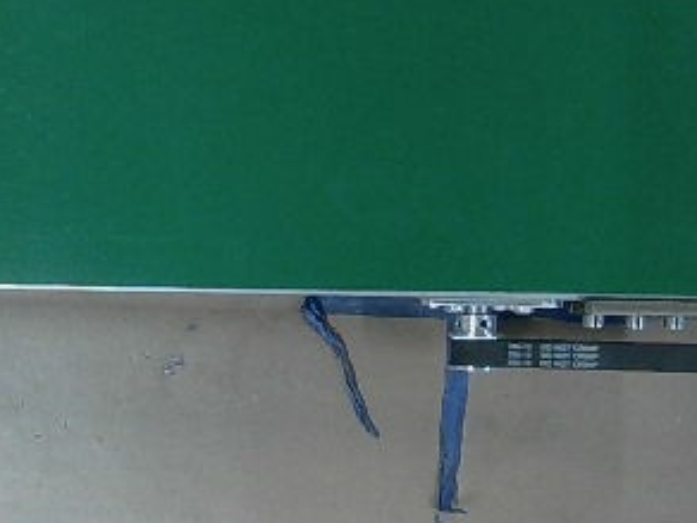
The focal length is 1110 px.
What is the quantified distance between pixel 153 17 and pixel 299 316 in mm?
135

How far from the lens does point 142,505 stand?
45.5cm

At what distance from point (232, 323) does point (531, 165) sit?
0.465ft

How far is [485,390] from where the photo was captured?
18.14 inches

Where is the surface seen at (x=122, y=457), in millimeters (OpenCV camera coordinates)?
(-94, 82, 455)

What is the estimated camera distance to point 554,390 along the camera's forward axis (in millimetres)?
461

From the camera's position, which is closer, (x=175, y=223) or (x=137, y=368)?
(x=175, y=223)

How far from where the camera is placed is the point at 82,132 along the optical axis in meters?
0.389

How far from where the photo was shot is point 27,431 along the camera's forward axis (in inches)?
17.89

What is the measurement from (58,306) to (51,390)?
0.115 ft

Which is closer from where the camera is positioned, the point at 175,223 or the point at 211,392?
the point at 175,223

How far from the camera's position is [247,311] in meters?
0.459

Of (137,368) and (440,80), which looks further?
(137,368)

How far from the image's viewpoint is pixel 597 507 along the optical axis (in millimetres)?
460

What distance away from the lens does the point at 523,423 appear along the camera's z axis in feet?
1.511

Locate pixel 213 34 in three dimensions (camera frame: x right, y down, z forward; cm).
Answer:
(-4.7, -7.9, 39.2)

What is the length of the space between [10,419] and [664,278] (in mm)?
265

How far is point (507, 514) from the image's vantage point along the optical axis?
0.459 metres

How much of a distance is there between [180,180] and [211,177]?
0.011m

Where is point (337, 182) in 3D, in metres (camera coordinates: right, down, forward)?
(-0.004, -0.027, 0.390)

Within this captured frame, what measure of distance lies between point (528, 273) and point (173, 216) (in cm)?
12.5
